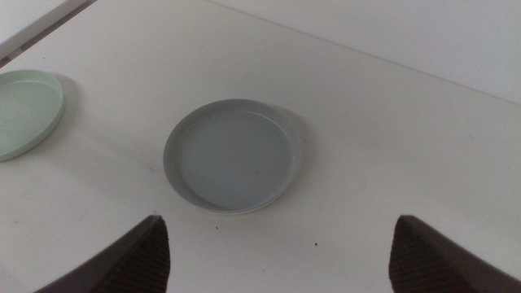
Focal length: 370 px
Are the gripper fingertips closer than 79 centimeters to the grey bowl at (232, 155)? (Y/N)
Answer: Y
